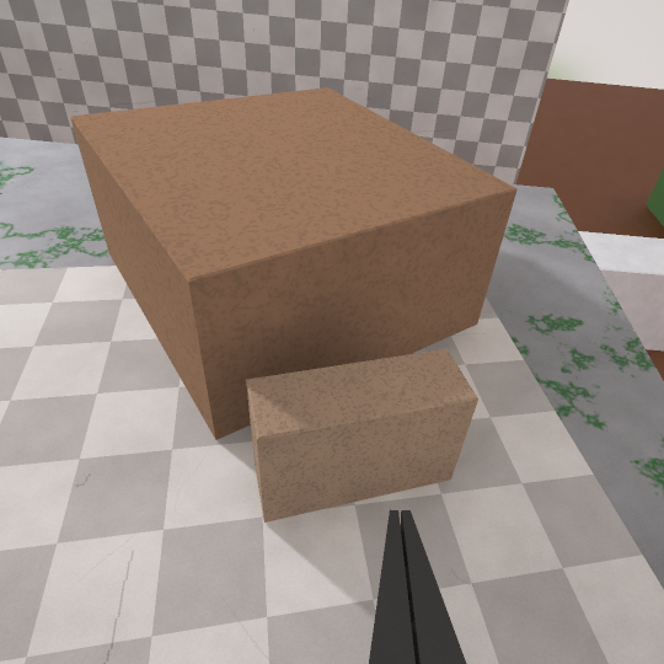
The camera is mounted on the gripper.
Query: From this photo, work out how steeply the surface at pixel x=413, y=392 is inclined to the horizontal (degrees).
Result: 0°
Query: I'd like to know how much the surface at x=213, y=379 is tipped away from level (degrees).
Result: 90°
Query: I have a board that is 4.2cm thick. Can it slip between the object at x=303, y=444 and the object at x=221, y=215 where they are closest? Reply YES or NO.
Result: NO
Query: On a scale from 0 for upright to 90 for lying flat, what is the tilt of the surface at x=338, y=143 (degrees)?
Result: 90°
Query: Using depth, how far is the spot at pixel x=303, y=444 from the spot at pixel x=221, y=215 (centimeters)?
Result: 10.6cm
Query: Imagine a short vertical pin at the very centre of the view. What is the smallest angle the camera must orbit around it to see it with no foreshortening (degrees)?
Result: 41°
